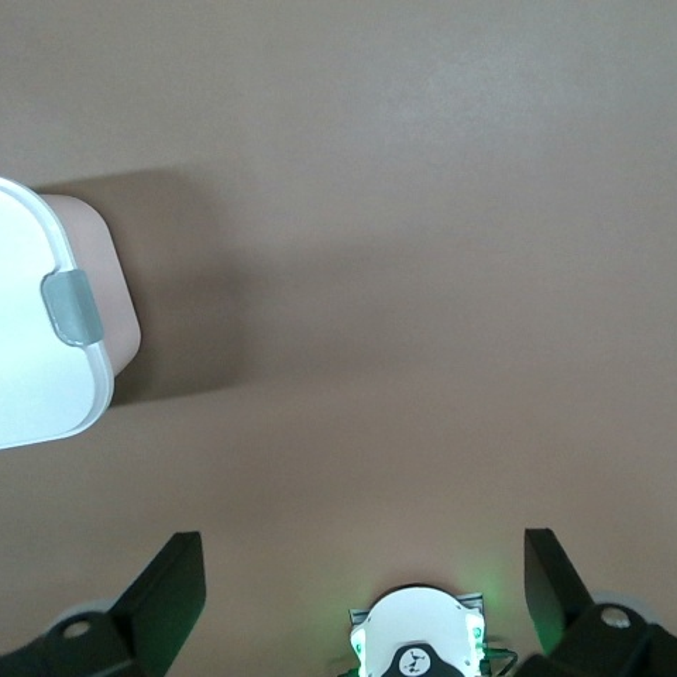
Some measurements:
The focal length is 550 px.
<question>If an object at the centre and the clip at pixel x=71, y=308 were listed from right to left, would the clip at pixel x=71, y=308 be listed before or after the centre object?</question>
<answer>after</answer>
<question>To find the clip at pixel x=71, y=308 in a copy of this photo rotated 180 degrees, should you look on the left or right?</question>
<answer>right</answer>
